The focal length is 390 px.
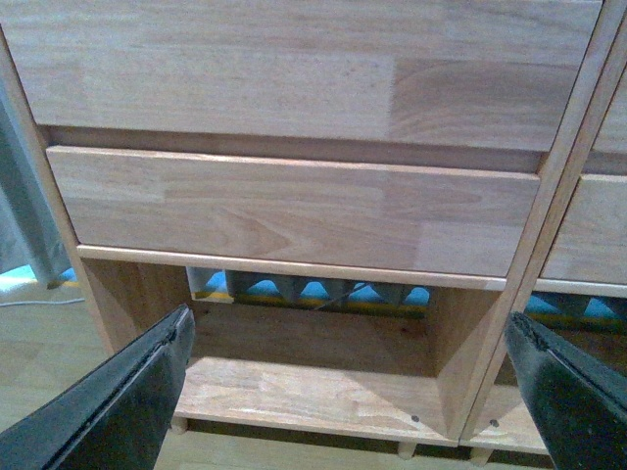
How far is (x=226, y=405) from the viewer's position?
0.71 meters

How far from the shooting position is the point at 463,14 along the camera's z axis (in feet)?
1.07

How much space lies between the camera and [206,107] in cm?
39.1

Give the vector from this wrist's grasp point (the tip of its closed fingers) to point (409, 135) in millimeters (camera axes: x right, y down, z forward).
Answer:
(87, -125, 284)

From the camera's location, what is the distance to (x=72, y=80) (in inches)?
15.42

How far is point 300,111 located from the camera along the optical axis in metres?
0.38

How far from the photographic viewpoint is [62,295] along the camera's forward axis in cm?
109.8

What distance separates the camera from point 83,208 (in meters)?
0.47

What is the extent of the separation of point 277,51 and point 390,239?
0.23 metres

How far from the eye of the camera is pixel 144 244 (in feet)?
1.62

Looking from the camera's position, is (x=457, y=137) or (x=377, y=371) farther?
(x=377, y=371)

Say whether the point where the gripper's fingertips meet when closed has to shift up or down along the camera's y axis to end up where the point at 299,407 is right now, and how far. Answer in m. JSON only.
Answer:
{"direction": "down", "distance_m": 0.283}

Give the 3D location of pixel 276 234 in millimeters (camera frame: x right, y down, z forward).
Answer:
(-43, -7, 464)

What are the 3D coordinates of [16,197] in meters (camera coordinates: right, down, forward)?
(-0.739, -0.108, 0.964)

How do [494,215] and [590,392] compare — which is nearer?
[590,392]

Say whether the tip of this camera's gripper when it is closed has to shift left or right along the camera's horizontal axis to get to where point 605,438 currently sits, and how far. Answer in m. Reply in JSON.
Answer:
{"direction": "right", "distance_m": 0.045}

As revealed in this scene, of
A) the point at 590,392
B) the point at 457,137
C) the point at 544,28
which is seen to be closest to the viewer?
the point at 590,392

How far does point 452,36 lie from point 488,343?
0.39 meters

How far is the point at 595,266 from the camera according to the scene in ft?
1.48

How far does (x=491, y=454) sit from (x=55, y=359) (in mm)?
967

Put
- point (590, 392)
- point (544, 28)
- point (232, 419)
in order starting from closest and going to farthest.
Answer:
1. point (590, 392)
2. point (544, 28)
3. point (232, 419)

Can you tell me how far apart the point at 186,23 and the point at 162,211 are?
208 millimetres

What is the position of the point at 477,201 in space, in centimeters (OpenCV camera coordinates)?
(17.5, -4.2, 41.5)

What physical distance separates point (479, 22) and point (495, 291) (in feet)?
1.04

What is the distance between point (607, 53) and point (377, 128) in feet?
0.66

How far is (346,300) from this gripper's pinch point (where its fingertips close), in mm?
898

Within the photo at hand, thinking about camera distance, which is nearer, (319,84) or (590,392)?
(590,392)
